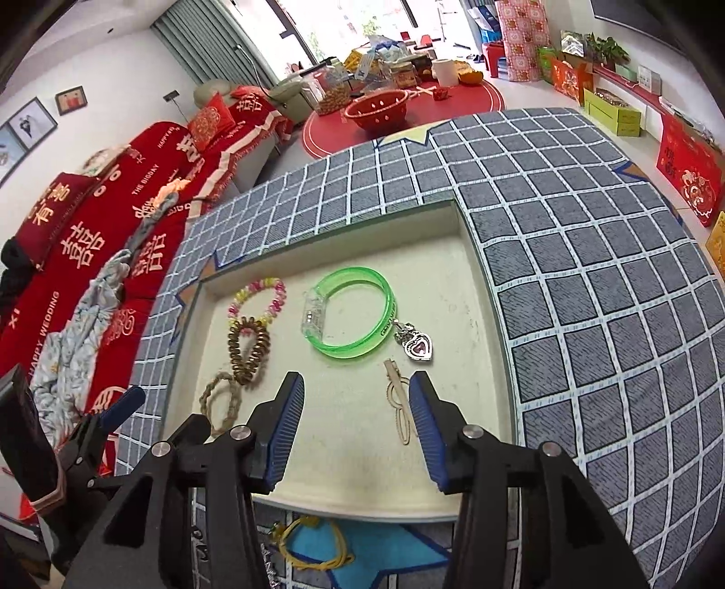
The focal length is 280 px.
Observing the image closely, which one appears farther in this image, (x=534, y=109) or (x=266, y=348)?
(x=534, y=109)

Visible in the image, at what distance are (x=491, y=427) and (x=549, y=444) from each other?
0.083 metres

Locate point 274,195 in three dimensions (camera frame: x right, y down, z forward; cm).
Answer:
(-12.6, -18.0, 39.9)

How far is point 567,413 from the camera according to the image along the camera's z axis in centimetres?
12.2

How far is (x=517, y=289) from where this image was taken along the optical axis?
0.174m

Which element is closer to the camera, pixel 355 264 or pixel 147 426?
pixel 355 264

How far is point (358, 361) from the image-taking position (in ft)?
0.648

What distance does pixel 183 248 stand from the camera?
0.467m

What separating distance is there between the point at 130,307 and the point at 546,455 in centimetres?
112.2

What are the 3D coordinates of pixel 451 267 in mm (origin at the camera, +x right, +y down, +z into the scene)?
(74, -33, 206)

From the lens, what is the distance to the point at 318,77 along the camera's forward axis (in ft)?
3.079

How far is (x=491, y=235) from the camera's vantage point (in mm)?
205

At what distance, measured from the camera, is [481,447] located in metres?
0.068

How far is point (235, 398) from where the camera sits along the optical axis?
222 millimetres

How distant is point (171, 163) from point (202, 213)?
95.0 centimetres

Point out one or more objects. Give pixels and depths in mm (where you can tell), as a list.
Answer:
- heart pendant (418, 345): 182 mm
- green bangle (350, 318)
- hair clip (398, 407): 169 mm

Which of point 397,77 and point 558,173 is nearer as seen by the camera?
point 558,173

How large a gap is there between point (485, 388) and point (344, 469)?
0.342 ft
